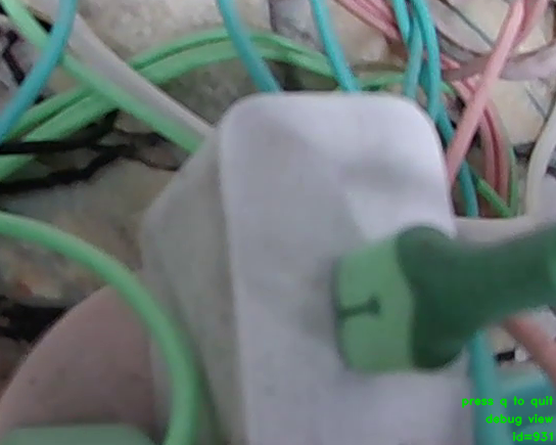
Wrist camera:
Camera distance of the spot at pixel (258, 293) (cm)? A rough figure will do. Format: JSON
{"result_cm": 8}

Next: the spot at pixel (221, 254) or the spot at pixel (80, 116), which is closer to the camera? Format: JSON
{"result": "spot at pixel (221, 254)"}

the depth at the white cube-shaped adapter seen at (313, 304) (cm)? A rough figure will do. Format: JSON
{"result_cm": 8}

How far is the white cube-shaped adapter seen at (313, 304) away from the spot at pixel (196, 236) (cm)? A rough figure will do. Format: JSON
{"result_cm": 2}

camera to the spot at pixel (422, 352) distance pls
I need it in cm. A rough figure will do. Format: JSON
{"result_cm": 7}

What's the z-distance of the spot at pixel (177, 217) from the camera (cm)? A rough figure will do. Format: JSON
{"result_cm": 9}

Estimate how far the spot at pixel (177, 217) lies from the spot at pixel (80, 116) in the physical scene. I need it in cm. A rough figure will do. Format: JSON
{"result_cm": 7}

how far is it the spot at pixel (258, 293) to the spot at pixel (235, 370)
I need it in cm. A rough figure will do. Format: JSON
{"result_cm": 1}

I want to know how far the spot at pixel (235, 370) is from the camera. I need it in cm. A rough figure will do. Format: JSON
{"result_cm": 8}

